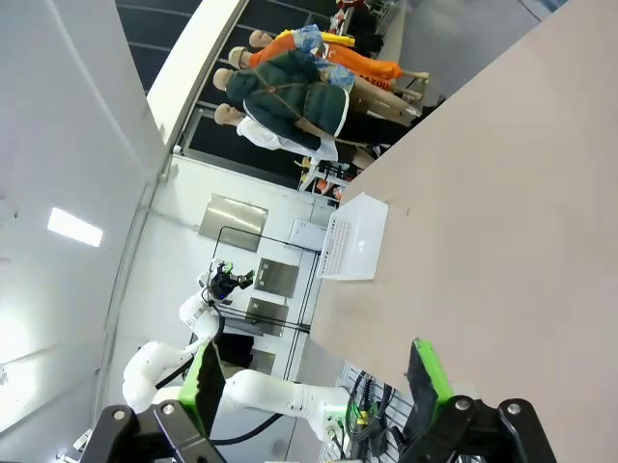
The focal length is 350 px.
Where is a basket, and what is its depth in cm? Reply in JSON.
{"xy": [340, 246], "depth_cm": 99.6}
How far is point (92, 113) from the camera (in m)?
2.010
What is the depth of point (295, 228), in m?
4.316
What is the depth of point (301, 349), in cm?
419.9
